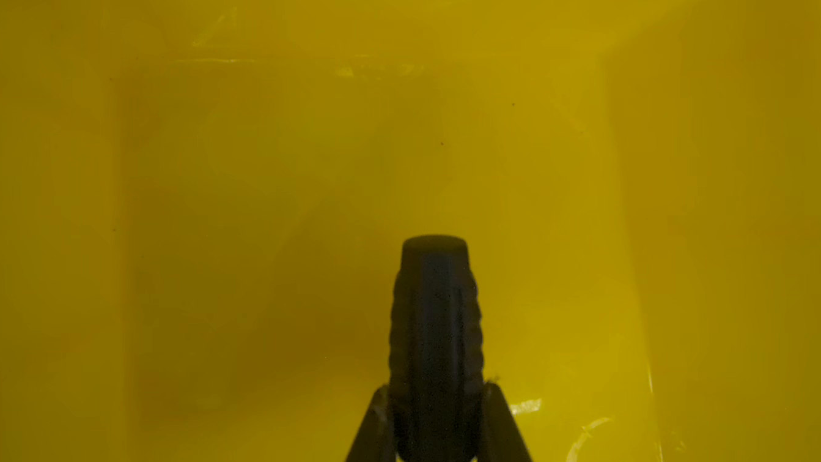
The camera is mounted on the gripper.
> How far do you have to raise or lower the gripper, in its own frame, to point straight at the yellow bin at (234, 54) (inches)? Return JSON. Use signs: + is down.
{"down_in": -2.6}
> From the fingertips, how far forward (along the gripper axis) is the yellow bin (inches)? Return JSON.
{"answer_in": 2.3}
> Left/right offset of the yellow bin with respect to the end effector (inches)? Return JSON. Use signs: + is left.
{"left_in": 2.2}
